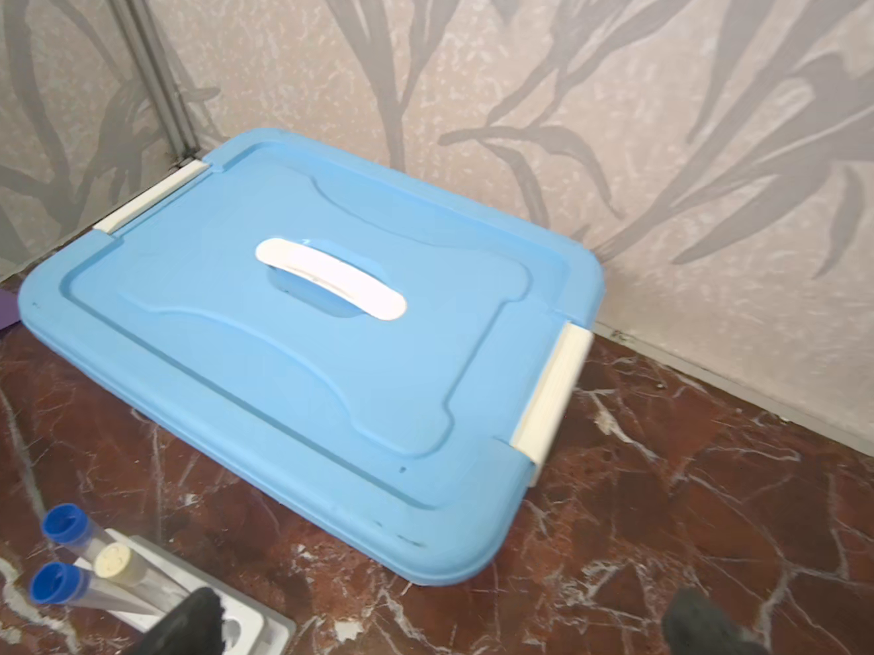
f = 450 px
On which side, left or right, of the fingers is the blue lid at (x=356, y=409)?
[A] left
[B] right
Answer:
A
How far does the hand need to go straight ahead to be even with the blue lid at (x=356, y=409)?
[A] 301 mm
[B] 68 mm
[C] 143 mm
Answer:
C
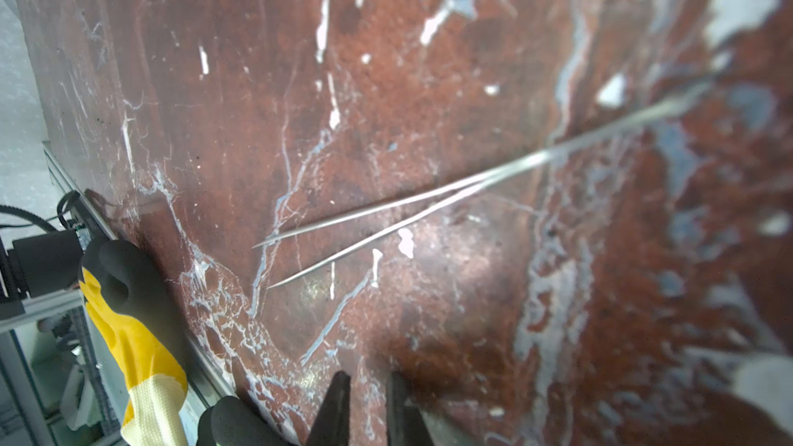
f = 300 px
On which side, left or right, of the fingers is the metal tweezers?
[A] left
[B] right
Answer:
B
